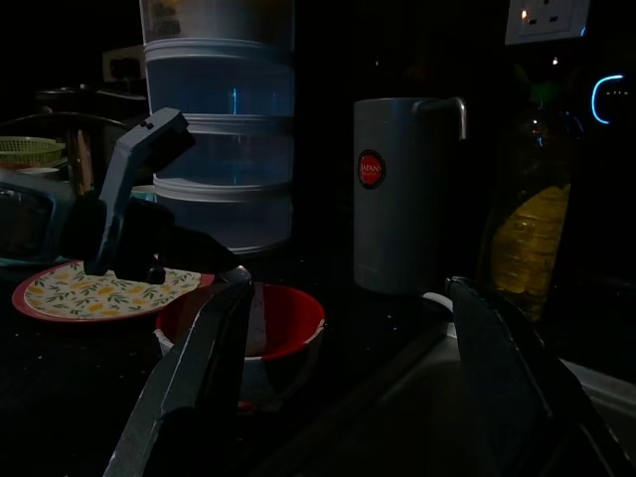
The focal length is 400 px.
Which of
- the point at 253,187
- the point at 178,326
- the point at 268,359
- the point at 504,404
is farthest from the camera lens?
the point at 253,187

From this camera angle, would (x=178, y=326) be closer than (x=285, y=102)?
Yes

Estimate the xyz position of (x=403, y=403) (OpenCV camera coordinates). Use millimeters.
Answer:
(80, 162, 375)

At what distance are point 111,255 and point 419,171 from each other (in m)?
0.330

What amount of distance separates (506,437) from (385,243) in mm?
422

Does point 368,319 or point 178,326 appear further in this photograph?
point 368,319

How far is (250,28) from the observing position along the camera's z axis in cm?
55.9

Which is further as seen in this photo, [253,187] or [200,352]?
[253,187]

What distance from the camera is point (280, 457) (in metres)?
0.282

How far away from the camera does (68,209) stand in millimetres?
263

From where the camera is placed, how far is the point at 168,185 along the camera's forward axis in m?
0.600

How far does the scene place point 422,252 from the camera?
0.494 metres

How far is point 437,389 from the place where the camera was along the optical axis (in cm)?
40.1

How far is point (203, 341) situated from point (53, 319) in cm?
39.0

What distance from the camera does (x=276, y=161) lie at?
0.644 metres

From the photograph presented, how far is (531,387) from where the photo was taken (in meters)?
0.070

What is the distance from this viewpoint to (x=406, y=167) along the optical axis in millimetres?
461

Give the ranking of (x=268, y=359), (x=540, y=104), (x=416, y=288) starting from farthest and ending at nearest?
(x=416, y=288)
(x=540, y=104)
(x=268, y=359)

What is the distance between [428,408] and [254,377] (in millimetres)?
199

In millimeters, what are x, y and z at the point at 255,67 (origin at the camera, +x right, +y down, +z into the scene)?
(-92, -242, 592)

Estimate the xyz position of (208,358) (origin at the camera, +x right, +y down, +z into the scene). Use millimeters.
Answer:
(-21, 24, 75)

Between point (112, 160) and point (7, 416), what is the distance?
0.199m

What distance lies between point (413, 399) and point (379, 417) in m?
0.046
